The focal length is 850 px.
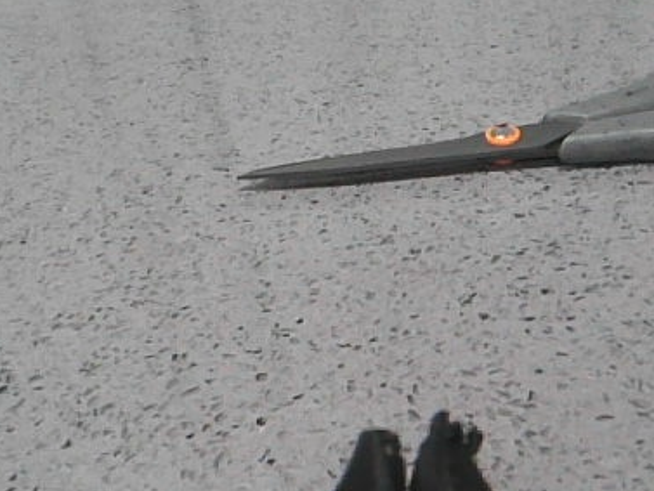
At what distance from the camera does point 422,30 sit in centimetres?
35.3

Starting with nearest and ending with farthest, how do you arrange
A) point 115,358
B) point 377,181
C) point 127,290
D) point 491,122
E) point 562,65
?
point 115,358 → point 127,290 → point 377,181 → point 491,122 → point 562,65

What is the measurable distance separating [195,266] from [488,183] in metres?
0.088

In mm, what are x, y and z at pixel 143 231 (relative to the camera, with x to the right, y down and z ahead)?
(-53, -4, 255)

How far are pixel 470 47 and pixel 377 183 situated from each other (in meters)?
0.103

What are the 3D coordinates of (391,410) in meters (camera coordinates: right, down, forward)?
(0.014, 0.035, 0.182)

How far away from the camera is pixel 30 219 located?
0.885 feet

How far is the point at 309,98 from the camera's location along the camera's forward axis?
31.5 cm

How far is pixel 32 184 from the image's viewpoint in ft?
0.946

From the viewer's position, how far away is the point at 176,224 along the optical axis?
256 millimetres

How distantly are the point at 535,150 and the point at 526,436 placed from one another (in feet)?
0.351

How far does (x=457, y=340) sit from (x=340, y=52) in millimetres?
181

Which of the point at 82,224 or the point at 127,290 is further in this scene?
the point at 82,224

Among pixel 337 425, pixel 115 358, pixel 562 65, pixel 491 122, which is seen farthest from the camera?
pixel 562 65

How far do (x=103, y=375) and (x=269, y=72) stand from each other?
168mm

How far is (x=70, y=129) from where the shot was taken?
0.319m

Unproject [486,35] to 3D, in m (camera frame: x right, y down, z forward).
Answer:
(0.064, -0.085, 0.341)

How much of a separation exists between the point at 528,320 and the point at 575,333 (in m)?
0.012

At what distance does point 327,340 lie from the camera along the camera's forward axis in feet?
0.665

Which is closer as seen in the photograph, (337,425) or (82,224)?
(337,425)

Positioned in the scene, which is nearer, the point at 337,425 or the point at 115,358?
the point at 337,425

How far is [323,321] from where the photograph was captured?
20.9 centimetres

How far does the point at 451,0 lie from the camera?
1.235 ft
